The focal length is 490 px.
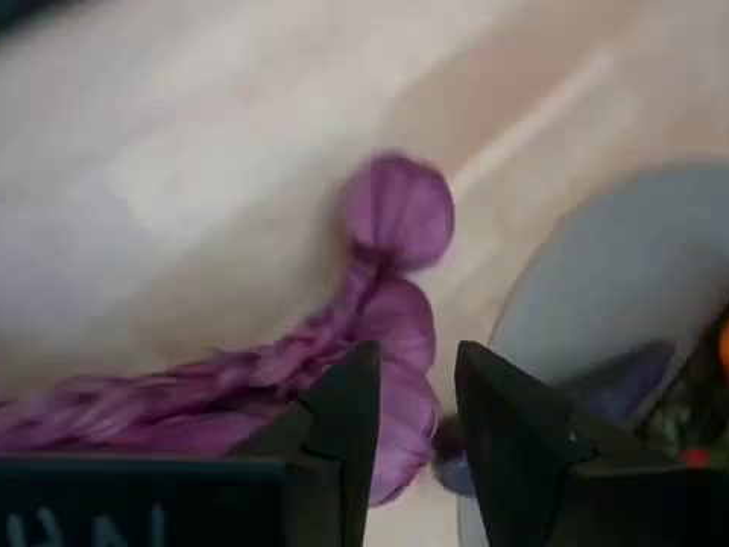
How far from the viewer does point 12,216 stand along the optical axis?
179mm

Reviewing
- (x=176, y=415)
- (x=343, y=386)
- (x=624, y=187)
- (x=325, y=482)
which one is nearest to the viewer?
(x=325, y=482)

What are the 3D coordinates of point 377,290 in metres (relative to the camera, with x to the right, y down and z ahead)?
(0.005, 0.007, 0.193)

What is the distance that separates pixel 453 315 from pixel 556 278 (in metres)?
0.066

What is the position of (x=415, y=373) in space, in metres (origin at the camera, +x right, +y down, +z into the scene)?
(0.019, 0.037, 0.181)

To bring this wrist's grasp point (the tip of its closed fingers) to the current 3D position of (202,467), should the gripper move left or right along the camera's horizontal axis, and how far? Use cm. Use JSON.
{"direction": "left", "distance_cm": 2.4}

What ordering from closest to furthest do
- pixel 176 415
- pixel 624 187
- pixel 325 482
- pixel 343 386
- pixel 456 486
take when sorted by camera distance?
1. pixel 325 482
2. pixel 343 386
3. pixel 176 415
4. pixel 456 486
5. pixel 624 187

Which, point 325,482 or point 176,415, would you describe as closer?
point 325,482

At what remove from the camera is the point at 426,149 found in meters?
0.235

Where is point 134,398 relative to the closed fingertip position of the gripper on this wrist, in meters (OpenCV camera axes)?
(-0.079, 0.016, 0.034)

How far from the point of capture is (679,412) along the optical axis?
0.280 metres

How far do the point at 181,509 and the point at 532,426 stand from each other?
0.047 m

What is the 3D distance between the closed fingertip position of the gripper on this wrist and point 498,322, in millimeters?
150

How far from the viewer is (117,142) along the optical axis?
0.623ft

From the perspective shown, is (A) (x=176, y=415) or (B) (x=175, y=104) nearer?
(A) (x=176, y=415)

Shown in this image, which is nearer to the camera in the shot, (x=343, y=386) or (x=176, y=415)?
(x=343, y=386)

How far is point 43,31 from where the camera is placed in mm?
181

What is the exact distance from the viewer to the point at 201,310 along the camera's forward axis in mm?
200

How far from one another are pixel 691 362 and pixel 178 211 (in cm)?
30.1

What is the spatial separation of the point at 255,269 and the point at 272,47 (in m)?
0.095

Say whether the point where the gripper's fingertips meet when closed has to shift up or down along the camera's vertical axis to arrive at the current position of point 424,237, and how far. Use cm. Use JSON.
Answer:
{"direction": "up", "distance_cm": 3.4}

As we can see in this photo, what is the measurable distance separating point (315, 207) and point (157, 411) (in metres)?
0.107

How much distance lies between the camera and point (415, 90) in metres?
0.233

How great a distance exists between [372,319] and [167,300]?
3.23 inches

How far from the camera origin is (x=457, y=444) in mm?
223

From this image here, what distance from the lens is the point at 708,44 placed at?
306 mm

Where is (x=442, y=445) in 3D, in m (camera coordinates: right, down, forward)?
(0.036, 0.080, 0.226)
